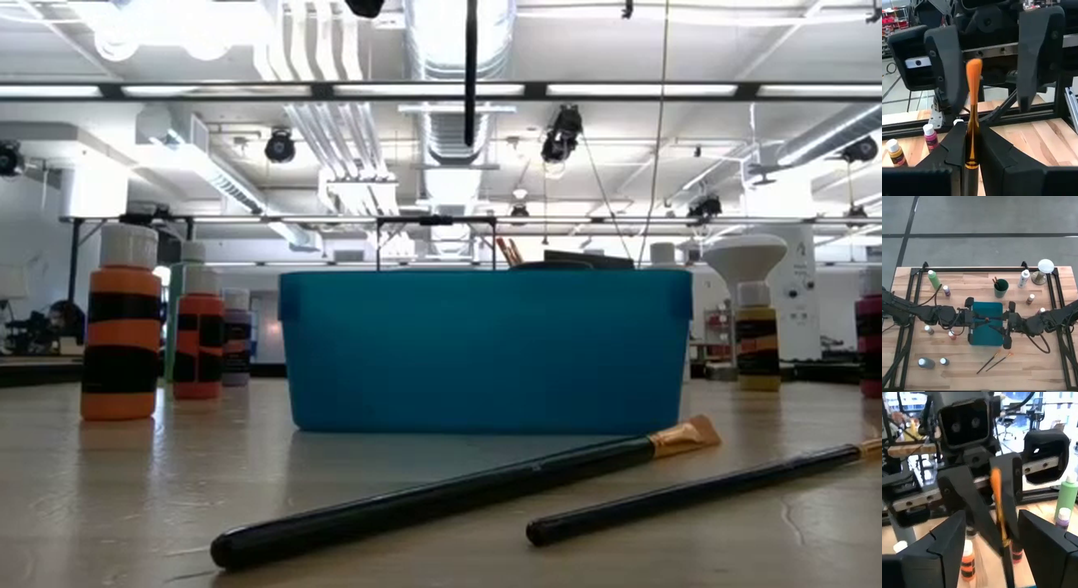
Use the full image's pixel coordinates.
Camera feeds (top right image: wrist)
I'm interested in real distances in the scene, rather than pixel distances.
Distance of the spot at column 1062, row 68 relative to the spot at column 1006, row 11? 6.8 centimeters
Distance of the spot at column 1007, row 124 relative to the spot at column 1034, row 63? 50.4 centimeters
Distance of the spot at column 970, row 56 relative to the spot at column 1040, row 114? 50.5 centimeters
What distance separates the spot at column 1034, row 63 from the camera? 10.8 centimeters
The spot at column 1062, row 68 vs the spot at column 1021, row 35: is the first one farther from the camera? Answer yes or no. yes
